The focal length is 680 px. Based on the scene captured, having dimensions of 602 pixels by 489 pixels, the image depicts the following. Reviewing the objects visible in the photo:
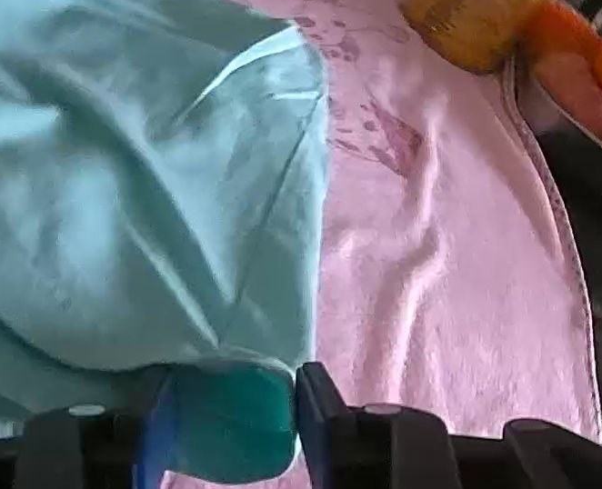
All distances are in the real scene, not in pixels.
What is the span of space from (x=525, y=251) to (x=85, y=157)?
0.24m

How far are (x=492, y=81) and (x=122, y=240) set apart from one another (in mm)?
371

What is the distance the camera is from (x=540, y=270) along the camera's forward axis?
0.35 metres

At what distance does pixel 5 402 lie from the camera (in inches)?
6.01

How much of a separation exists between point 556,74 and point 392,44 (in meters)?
0.12

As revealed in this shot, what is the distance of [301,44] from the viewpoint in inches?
12.41

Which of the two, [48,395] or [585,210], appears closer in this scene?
[48,395]

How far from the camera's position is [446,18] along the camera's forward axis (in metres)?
0.47

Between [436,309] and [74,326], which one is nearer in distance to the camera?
[74,326]

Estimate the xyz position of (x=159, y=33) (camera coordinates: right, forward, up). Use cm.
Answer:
(-5.8, 26.8, 8.8)

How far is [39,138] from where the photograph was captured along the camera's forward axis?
0.20 meters

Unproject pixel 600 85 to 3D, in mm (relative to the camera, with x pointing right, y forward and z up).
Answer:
(210, 431, 108)

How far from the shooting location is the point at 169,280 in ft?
0.65

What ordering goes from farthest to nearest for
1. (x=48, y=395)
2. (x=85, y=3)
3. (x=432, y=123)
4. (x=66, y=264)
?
(x=432, y=123), (x=85, y=3), (x=66, y=264), (x=48, y=395)

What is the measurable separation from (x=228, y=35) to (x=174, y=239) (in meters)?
0.12

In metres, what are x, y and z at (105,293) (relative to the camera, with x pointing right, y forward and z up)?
(-0.055, 0.185, -0.014)

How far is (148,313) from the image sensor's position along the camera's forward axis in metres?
0.19

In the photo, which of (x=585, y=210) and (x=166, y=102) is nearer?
(x=166, y=102)

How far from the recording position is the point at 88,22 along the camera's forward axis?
25.8cm

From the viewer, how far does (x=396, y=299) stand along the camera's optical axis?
0.27m

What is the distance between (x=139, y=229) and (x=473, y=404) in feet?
0.47

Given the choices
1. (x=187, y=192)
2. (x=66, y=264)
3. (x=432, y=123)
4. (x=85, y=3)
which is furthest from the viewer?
(x=432, y=123)

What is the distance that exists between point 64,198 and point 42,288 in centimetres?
3.3
